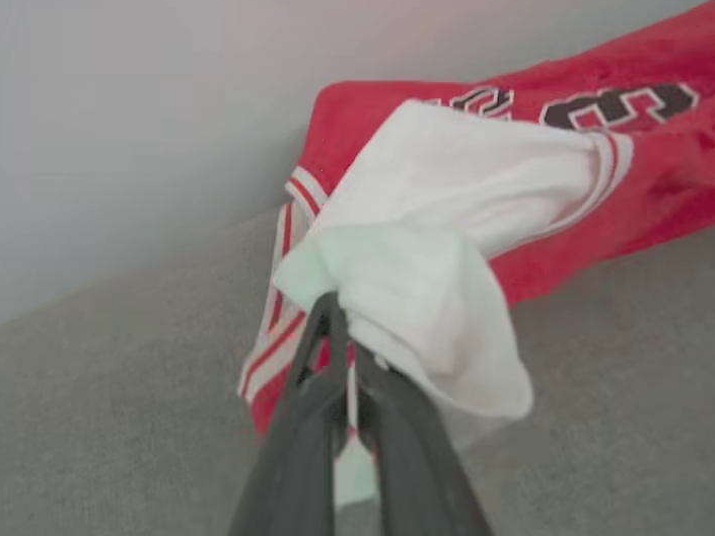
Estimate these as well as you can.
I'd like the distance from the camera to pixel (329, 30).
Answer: 322 mm.
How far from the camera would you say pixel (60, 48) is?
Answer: 286 mm.
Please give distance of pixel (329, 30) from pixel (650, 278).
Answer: 241 mm.
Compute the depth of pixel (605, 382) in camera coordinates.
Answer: 223 mm.
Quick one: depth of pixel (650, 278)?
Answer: 240 mm.
